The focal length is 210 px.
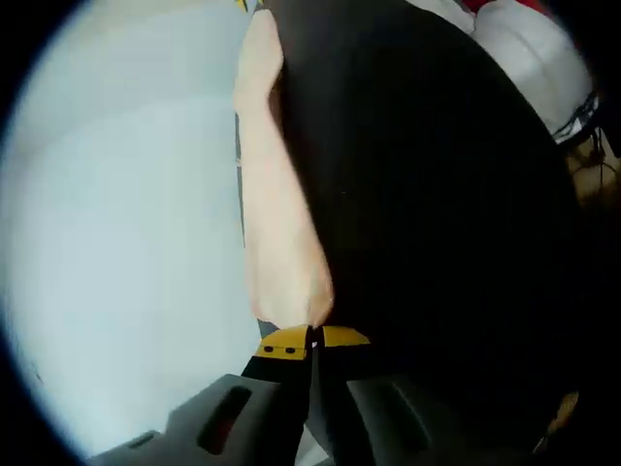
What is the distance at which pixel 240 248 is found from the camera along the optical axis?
669 mm

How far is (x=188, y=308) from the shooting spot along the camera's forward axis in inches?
21.20

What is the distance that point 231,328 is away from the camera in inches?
22.69

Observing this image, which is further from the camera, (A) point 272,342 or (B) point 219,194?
(B) point 219,194

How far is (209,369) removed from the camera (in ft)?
1.634

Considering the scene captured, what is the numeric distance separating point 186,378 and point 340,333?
2.306ft

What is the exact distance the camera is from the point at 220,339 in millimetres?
551

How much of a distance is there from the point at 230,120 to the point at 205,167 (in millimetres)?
289

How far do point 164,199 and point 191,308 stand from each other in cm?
40.0

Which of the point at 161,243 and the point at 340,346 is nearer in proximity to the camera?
the point at 340,346

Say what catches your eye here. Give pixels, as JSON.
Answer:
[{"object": "peach towel", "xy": [281, 223]}, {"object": "black table", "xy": [436, 242]}]

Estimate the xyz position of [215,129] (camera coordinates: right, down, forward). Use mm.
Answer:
(-447, -470, 753)

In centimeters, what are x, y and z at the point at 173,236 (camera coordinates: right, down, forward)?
(-48.7, 0.5, 58.0)

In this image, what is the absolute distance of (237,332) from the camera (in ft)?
1.902

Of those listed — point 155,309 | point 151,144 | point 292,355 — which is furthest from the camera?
point 151,144

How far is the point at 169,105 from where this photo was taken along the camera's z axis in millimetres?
680

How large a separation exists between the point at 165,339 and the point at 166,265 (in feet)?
0.819

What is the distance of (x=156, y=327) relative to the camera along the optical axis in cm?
46.8
